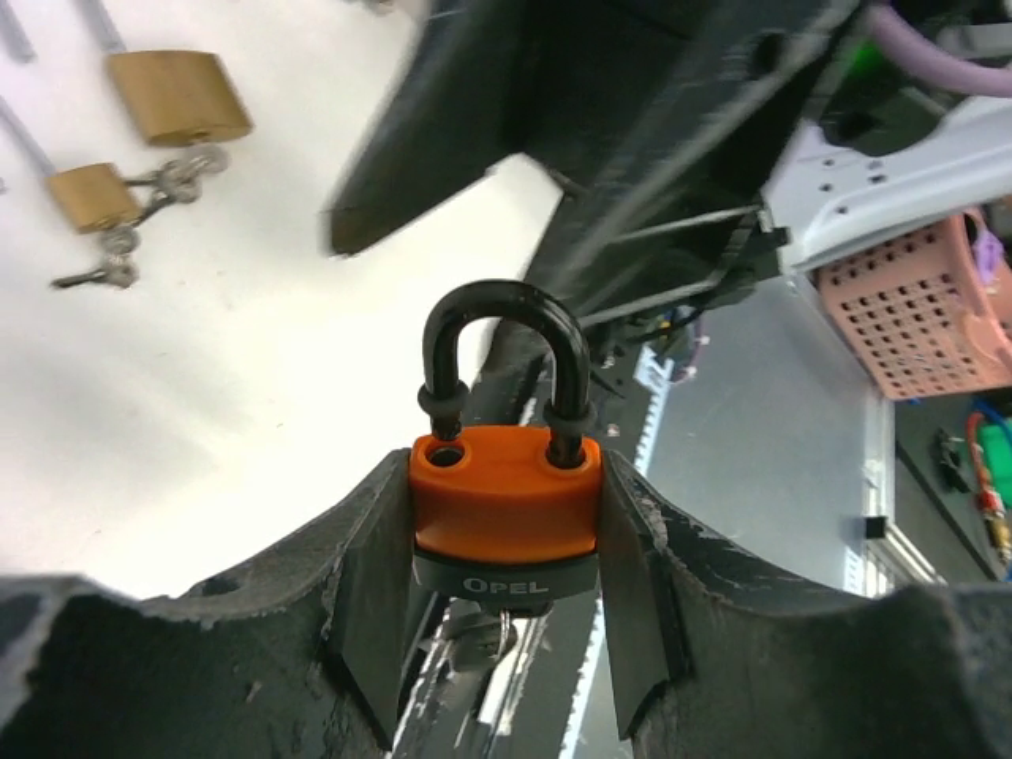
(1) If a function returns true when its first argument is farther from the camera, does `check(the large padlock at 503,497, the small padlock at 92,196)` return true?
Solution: No.
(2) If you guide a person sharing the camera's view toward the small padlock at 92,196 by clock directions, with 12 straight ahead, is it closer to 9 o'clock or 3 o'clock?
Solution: 9 o'clock.
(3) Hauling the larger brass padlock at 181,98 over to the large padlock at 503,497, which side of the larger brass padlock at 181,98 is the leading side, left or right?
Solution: Right.
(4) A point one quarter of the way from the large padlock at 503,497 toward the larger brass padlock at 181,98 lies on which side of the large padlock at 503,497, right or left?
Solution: Left.
